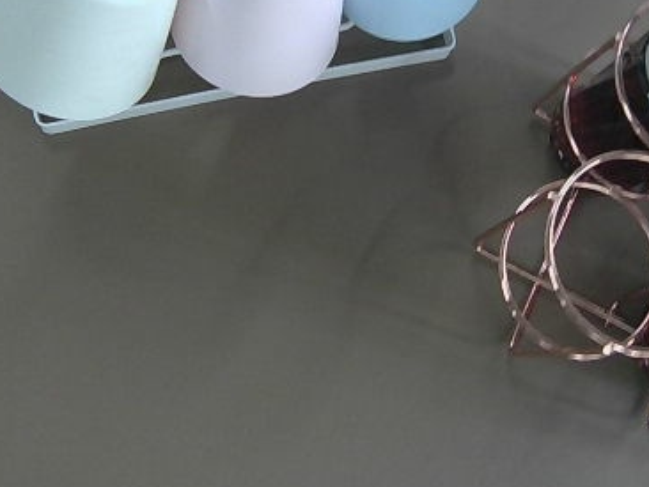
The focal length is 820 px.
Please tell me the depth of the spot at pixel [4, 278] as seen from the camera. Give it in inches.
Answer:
Looks like 16.6 inches.
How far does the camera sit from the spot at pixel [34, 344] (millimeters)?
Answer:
I'd say 420 millimeters.
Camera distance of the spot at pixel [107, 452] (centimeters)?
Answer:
The depth is 41.6 centimeters.
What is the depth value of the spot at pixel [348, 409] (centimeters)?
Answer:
It's about 43.3 centimeters away.
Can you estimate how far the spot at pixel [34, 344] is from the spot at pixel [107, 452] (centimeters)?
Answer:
About 6.3 centimeters, straight-line.
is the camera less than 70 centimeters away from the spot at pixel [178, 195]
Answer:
Yes.
